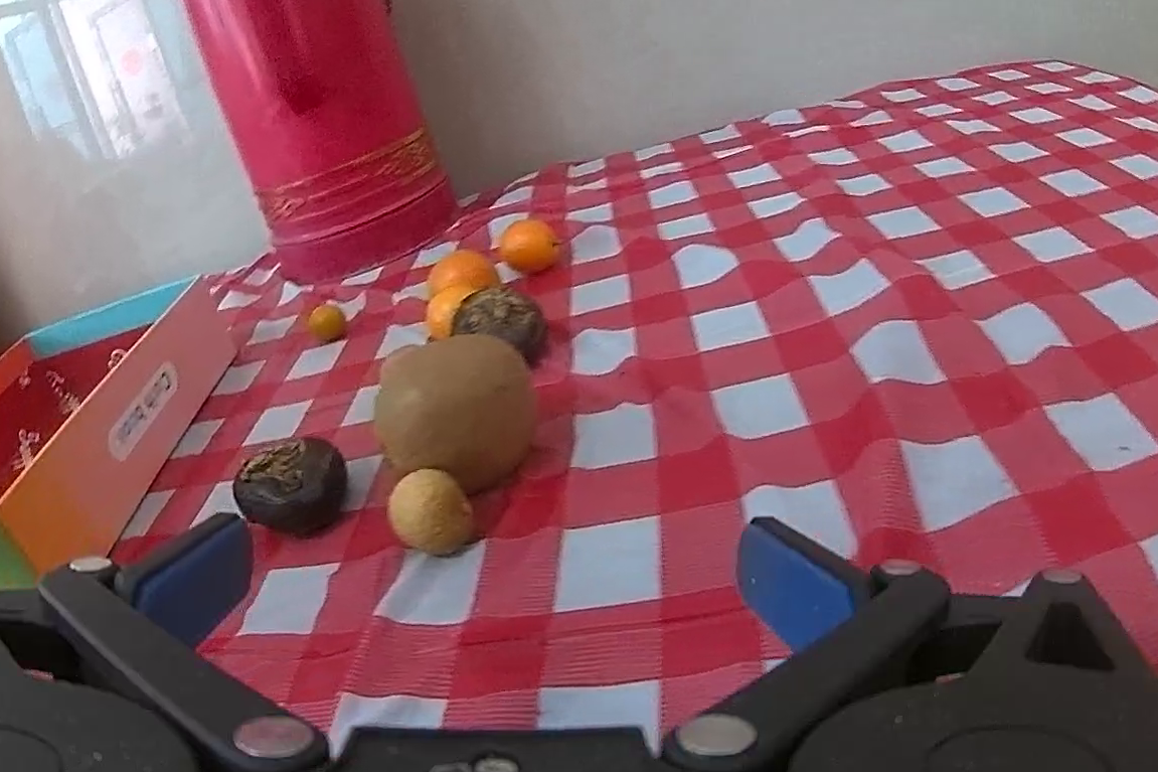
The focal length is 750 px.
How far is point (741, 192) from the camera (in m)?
0.440
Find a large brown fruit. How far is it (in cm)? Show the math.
Position in the image: (457, 405)
Edges: (378, 396), (535, 424)
Apparent size = √((535 − 378)² + (424 − 396)²) = 159 px
Real size ≈ 5.5 cm
Distance from the camera = focal length × real size / apparent size = 750 × 5.5 / 159 = 25.9 cm
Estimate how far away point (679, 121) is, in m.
0.612
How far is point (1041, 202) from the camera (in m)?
0.307
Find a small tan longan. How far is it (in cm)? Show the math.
Position in the image: (429, 513)
Edges: (410, 473), (450, 554)
Apparent size = √((450 − 410)² + (554 − 473)²) = 90 px
Real size ≈ 2.9 cm
Distance from the camera = focal length × real size / apparent size = 750 × 2.9 / 90 = 24.2 cm
